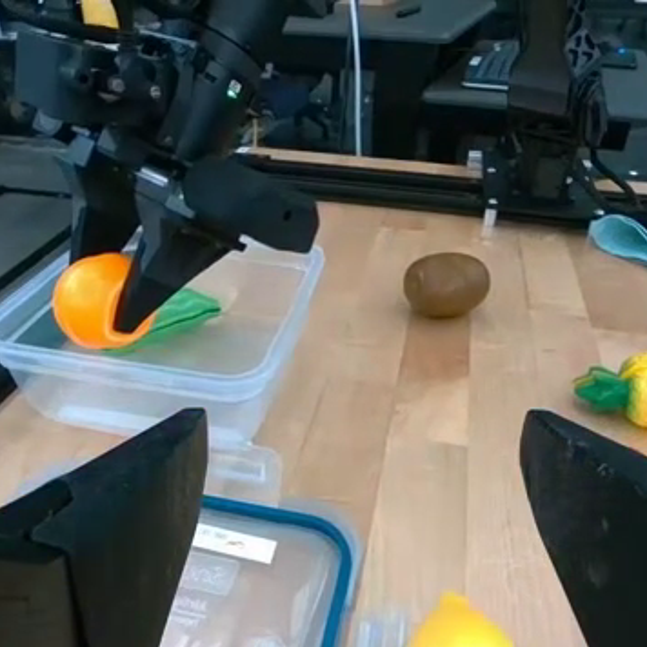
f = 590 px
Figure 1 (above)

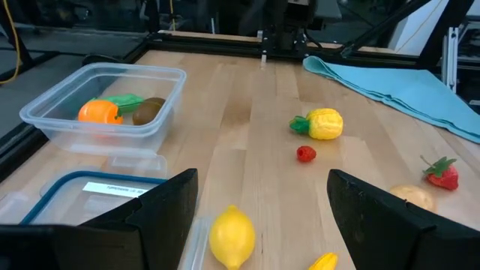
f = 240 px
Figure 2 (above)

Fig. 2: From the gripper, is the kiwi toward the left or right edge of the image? left
